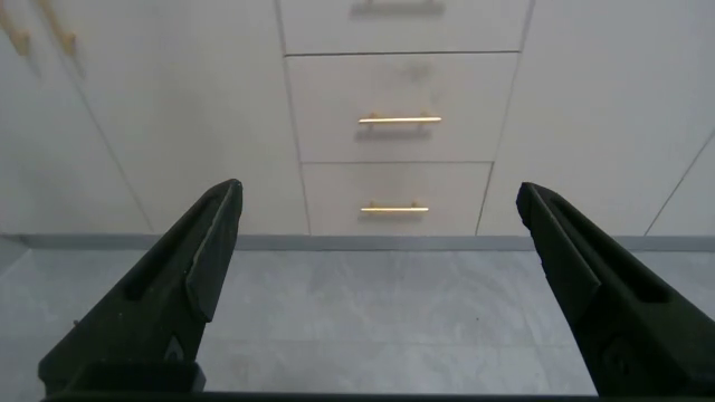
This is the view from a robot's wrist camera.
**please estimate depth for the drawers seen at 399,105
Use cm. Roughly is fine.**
70

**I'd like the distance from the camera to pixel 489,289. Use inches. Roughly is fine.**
35

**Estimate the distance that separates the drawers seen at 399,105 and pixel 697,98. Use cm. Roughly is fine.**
57

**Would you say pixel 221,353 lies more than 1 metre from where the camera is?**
nope

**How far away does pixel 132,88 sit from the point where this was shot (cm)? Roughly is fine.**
69

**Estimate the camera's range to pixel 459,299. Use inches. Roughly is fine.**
34

